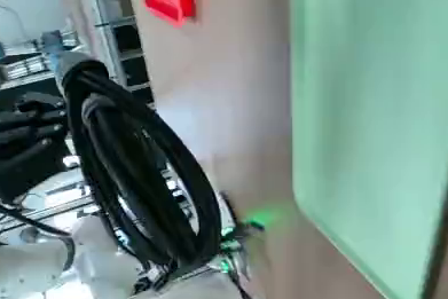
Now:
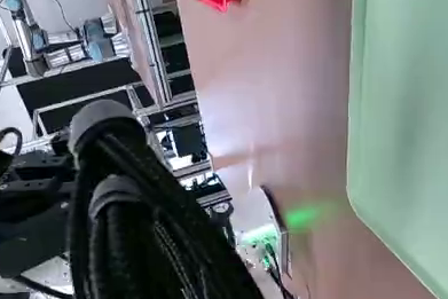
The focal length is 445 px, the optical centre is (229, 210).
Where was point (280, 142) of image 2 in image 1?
[234, 149]
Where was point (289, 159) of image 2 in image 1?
[243, 165]
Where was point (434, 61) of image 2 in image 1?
[359, 71]
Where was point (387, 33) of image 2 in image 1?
[321, 47]
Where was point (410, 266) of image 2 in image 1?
[350, 257]
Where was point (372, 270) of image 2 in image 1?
[320, 265]
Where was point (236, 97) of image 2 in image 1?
[193, 108]
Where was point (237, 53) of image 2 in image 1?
[193, 65]
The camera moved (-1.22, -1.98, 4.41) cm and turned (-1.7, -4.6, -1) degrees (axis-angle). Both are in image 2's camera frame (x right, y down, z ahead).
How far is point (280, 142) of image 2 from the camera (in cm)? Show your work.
In image 1: (234, 149)
Lens distortion: small
With the camera's turn undone = (234, 149) rotated by (1.7, 4.6, 1) degrees = (271, 136)
Parallax in x = 271 - 280 = -9 px, too small to triangulate
Depth: about 89.2 cm
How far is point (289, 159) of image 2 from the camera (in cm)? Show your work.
In image 1: (243, 165)
Lens distortion: small
With the camera's turn undone = (243, 165) rotated by (1.7, 4.6, 1) degrees = (280, 152)
Parallax in x = 280 - 289 = -9 px, too small to triangulate
Depth: about 87.2 cm
